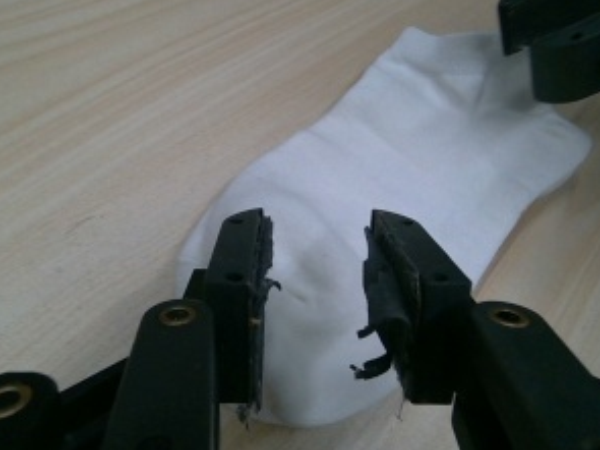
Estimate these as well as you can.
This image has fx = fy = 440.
**camera to the spot at pixel (265, 80) longer than camera to the spot at pixel (293, 165)?
[a] Yes
[b] No**
a

**The spot at pixel (344, 389) and the spot at pixel (267, 137): how much farther off is the second one?
[a] 0.224 m
[b] 0.108 m
[c] 0.052 m**
c

**Quick check: how far is the sock at (399, 165) from the spot at pixel (267, 137)?
[a] 0.026 m
[b] 0.052 m
[c] 0.104 m
[d] 0.013 m**
b

